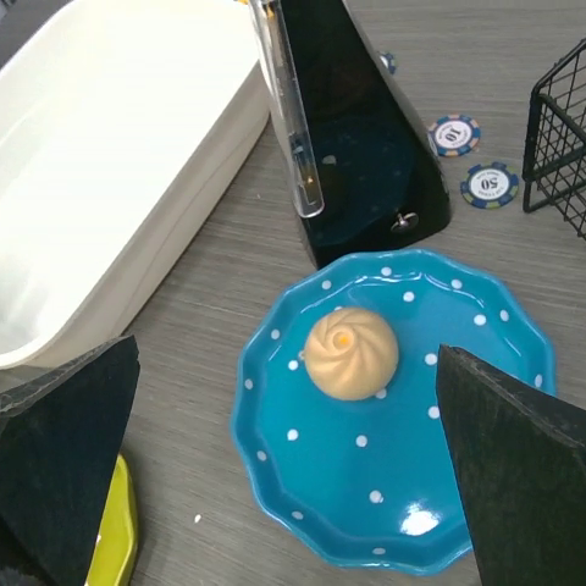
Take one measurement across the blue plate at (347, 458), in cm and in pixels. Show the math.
Real size ≈ 19.3 cm
Opposite edges: (306, 544), (456, 263)
Apparent size = sqrt((456 - 306)^2 + (544 - 263)^2) = 319 px
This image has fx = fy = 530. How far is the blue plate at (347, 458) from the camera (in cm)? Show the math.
Depth = focal length * real size / apparent size = 530 * 19.3 / 319 = 32.1 cm
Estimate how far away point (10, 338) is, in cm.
45.1
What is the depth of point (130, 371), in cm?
14.5
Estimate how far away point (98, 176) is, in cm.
51.9
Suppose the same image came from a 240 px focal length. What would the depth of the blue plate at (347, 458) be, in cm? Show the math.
Depth = focal length * real size / apparent size = 240 * 19.3 / 319 = 14.5 cm
